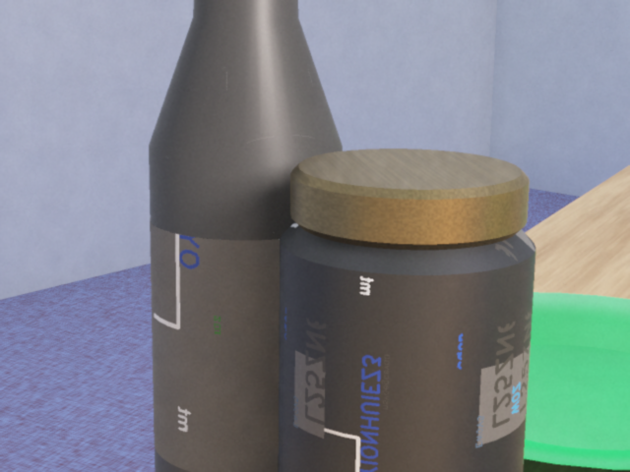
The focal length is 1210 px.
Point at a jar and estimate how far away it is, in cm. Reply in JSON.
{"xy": [405, 314], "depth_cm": 29.2}
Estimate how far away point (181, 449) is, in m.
0.374
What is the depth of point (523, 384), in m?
0.317
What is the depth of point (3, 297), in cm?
305.7
